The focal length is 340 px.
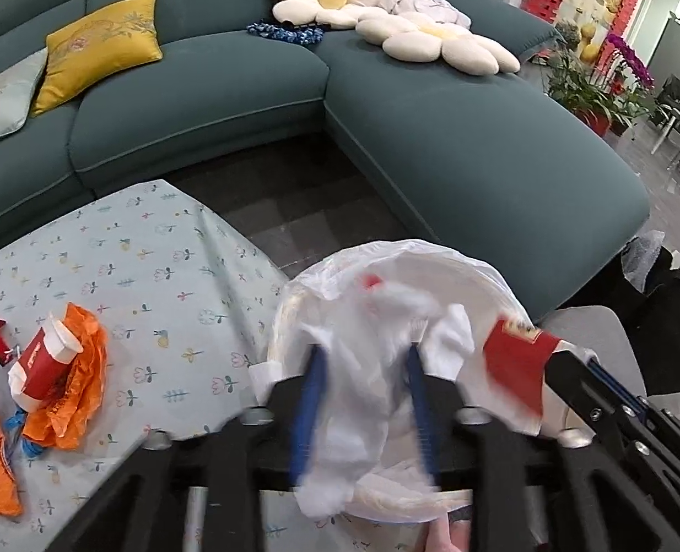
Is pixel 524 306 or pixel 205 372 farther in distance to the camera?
pixel 524 306

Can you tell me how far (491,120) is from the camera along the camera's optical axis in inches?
24.48

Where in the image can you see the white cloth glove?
(362,435)

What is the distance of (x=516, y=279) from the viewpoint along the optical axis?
477 millimetres

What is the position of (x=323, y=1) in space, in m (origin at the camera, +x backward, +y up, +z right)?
(-0.978, 1.037, -0.086)

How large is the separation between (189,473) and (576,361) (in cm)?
14.6

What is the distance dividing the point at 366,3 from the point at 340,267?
128.7 centimetres

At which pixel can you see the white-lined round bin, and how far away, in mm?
(302, 291), 293 mm

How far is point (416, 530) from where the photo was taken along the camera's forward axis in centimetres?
27.4

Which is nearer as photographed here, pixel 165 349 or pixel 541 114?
pixel 165 349

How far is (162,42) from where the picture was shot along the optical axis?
0.835 metres

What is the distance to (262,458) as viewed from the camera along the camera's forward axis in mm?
71

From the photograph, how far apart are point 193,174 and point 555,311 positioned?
111.0 centimetres

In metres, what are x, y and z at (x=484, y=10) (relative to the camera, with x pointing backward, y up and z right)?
(-1.009, 1.128, 0.589)

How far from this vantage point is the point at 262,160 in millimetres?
1103

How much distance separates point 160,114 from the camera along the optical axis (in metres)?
0.639

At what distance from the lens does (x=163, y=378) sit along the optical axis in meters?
0.262

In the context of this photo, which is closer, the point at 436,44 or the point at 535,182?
the point at 535,182

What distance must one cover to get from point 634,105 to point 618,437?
9.130ft
